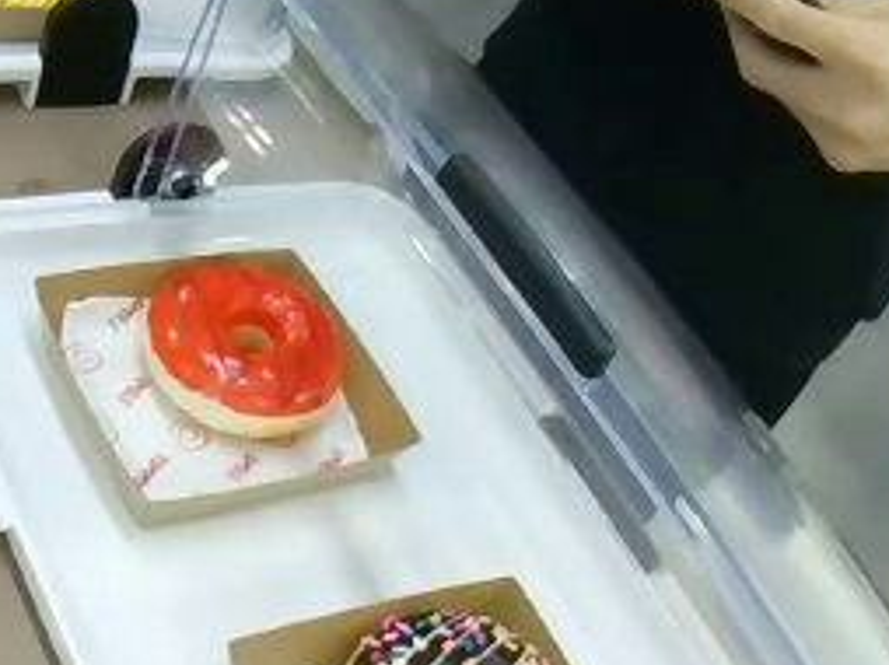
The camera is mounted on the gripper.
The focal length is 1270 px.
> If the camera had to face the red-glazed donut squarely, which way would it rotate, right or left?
left
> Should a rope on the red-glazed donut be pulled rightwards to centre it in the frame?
yes
